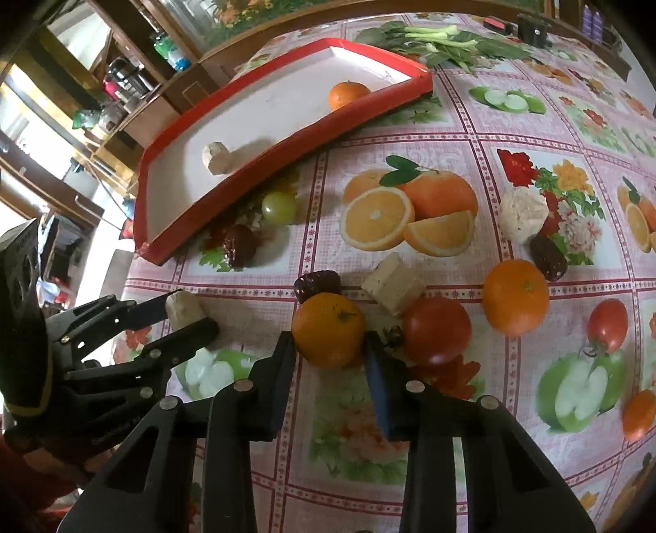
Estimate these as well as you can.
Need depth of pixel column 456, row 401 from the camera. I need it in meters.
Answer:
~0.068 metres
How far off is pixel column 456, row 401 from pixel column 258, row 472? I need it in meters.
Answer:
~0.123 metres
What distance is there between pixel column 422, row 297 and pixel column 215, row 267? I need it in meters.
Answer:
~0.144 metres
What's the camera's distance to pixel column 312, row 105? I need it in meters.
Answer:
~0.207 metres
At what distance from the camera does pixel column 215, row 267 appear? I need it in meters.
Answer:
~0.176 metres
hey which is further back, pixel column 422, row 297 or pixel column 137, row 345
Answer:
pixel column 137, row 345
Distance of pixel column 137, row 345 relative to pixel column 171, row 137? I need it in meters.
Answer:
~0.262 metres
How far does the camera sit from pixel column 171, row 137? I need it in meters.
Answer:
~0.255 metres
